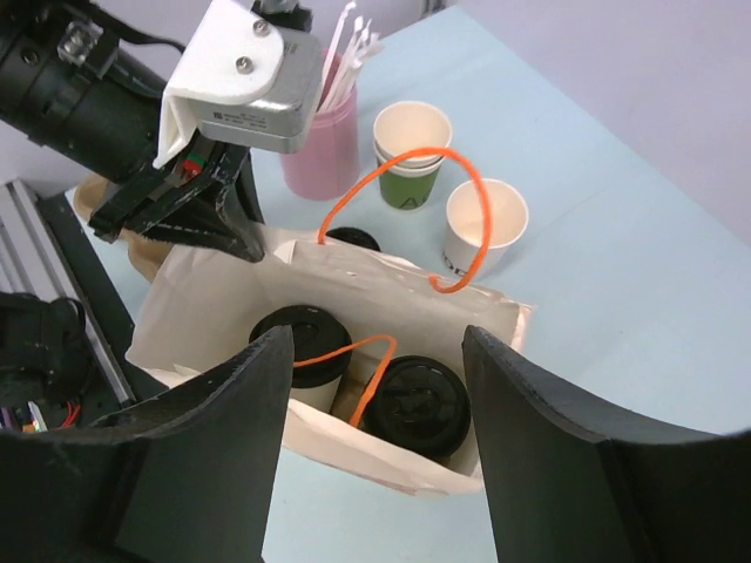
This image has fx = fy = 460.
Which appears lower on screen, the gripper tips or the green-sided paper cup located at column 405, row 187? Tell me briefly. The gripper tips are lower in the photo.
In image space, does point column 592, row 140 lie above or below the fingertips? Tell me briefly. Point column 592, row 140 appears above the fingertips in the shot.
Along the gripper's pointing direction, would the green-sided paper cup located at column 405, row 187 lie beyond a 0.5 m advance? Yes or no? no
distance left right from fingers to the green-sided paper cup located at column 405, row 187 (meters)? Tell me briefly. Estimate: 0.031 m to the right.
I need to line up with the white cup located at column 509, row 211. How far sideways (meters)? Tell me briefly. 0.145 m to the right.
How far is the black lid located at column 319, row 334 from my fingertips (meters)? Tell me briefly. About 0.258 m from the black lid located at column 319, row 334.
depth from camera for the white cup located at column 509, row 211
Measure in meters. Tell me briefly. Estimated at 0.511 m.
